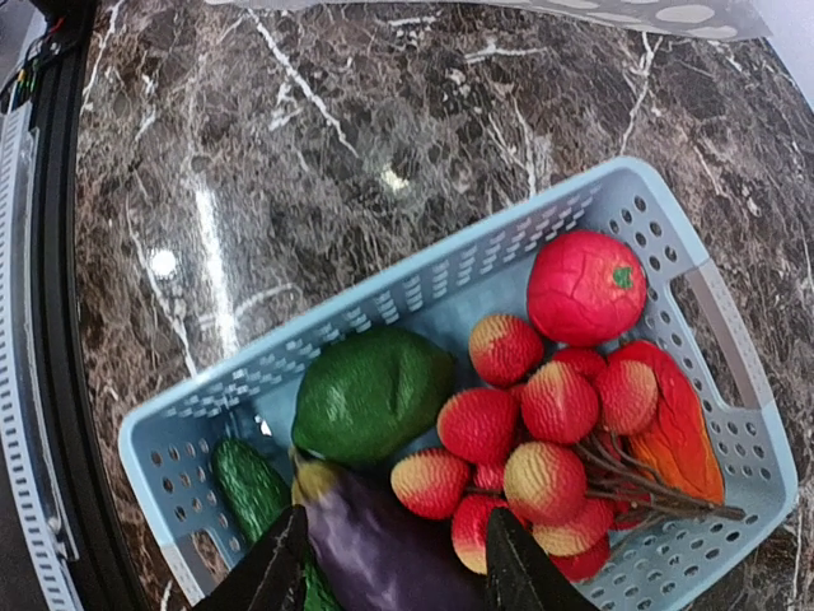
1. Which direction, right or left as seen by the camera, moves the red round fruit at (586, 283) horizontally farther from the eggplant at (386, 559)?
Options: right | left
right
2. To move the basket at (656, 559) closer to the middle of the picture, which way would it have to go, left or right?
Options: right | left
left
3. If the picture were mirrored top-to-bottom, would the eggplant at (386, 559) then sit nearer the top edge than the red round fruit at (586, 283)?
Options: no | yes
yes
4. If the gripper is at the image centre, which way, right or left, must it move in the image to reach the red round fruit at (586, 283)?
Options: left | right
right
5. To centre the basket at (656, 559), which direction would be productive to pan, right or left?
Options: left | right
right
